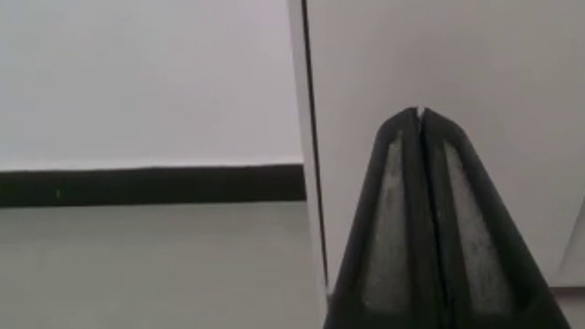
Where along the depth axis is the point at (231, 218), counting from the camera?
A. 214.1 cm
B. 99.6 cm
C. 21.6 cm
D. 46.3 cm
B
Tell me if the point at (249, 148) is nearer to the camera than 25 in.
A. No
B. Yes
A
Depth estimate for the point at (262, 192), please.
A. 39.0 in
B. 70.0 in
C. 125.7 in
A
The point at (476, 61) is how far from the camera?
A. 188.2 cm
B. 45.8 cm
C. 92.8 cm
B
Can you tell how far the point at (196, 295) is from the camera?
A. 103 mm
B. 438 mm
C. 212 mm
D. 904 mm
D
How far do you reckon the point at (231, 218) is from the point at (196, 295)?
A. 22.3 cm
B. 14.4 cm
B
